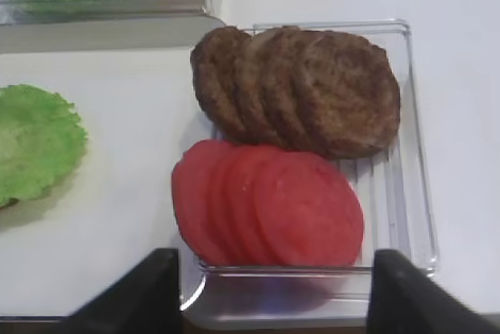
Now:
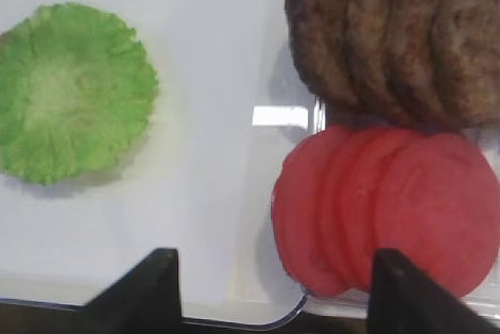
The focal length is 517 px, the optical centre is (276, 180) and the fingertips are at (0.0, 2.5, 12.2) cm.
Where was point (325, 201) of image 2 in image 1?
[214, 185]
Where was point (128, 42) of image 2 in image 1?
[67, 112]
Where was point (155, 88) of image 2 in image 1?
[84, 145]
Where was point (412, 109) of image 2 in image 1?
[283, 133]
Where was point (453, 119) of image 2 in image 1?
[314, 142]
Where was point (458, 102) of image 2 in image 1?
[313, 122]
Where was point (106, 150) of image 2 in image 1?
[34, 185]
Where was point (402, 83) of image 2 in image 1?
[274, 108]
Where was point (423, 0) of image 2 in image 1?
[285, 56]
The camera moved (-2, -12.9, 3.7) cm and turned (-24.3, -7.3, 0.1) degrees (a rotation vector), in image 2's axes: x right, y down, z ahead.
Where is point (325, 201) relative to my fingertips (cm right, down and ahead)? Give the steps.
Match in image 1: (214, 185)
Lens distortion: small
With the camera's turn undone = (214, 185) rotated by (24.3, 7.3, -0.1) degrees = (278, -47)
Disparity in y = -47 - 201 = -248 px
Pixels from centre = -47 - 180 = -227 px
Depth = (focal length · move down - pixels from centre · move ahead) / disparity = (517 · (-12.9) - (-227) · 3.7) / (-248) = (-6669.3 - (-839.9)) / (-248) = -5829.4 / (-248) = 23.5 cm
Right of the camera = (x - centre x) · depth / focal length = (325 - 276) · 23.5 / 517 = 2.2 cm
Down from the camera = (y - centre y) · depth / focal length = (201 - 180) · 23.5 / 517 = 1.0 cm
From the fingertips = (right, down, depth) - fingertips = (2.2, 1.0, 23.5) - (0.0, 2.5, 12.2) = (2.2, -1.5, 11.3) cm
Between the fingers? no
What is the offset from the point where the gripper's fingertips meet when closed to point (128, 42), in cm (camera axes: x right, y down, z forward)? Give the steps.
Match in image 1: (67, 112)
Lens distortion: small
With the camera's turn undone = (67, 112) rotated by (24.3, 7.3, -0.1) degrees = (114, -131)
Disparity in y = -131 - 42 = -173 px
Pixels from centre = -131 - 180 = -311 px
Depth = (focal length · move down - pixels from centre · move ahead) / disparity = (517 · (-12.9) - (-311) · 3.7) / (-173) = (-6669.3 - (-1150.7)) / (-173) = -5518.6 / (-173) = 31.9 cm
Right of the camera = (x - centre x) · depth / focal length = (128 - 276) · 31.9 / 517 = -9.1 cm
Down from the camera = (y - centre y) · depth / focal length = (42 - 180) · 31.9 / 517 = -8.5 cm
From the fingertips = (right, down, depth) - fingertips = (-9.1, -8.5, 31.9) - (0.0, 2.5, 12.2) = (-9.1, -11.0, 19.7) cm
Between the fingers? no
